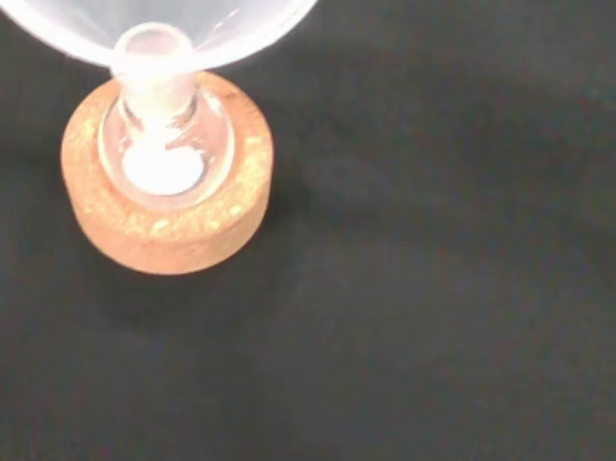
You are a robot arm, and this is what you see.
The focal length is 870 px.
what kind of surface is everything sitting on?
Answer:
a plain dark surface
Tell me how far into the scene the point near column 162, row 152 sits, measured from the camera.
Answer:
29.9 cm
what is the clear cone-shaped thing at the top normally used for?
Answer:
it looks like a funnel, which is used to pour stuff into narrow openings.
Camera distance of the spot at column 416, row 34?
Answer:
39.0 cm
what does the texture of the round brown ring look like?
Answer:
speckled, like cork
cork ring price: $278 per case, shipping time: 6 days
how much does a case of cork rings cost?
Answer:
$278
